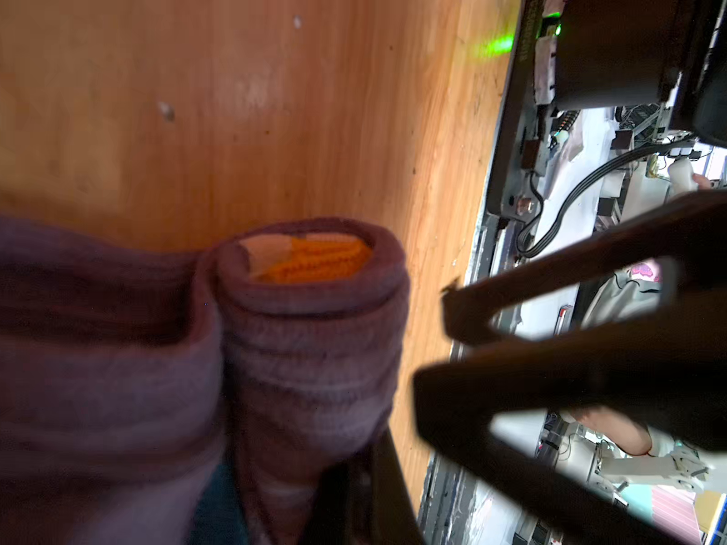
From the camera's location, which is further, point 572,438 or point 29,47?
point 572,438

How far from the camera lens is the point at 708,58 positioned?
147mm

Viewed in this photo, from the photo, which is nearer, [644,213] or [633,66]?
[644,213]

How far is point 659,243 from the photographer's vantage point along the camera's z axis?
0.263 feet

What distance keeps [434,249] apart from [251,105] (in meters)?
0.103

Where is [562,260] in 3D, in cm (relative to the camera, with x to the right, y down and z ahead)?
(5.6, -0.3, 8.8)

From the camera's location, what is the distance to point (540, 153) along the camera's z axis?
0.643 feet

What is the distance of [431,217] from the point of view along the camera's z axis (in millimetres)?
142

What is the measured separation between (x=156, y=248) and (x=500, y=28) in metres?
0.180

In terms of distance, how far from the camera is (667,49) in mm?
150

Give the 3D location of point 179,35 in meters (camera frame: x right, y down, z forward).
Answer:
(-0.036, -0.044, 0.058)

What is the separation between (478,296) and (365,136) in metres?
0.061

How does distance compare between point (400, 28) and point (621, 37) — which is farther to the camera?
point (621, 37)

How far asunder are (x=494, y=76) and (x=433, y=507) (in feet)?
0.921

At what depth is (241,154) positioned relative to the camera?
0.237 ft

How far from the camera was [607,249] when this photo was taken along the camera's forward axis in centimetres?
8.4

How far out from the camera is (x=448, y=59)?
4.92 inches
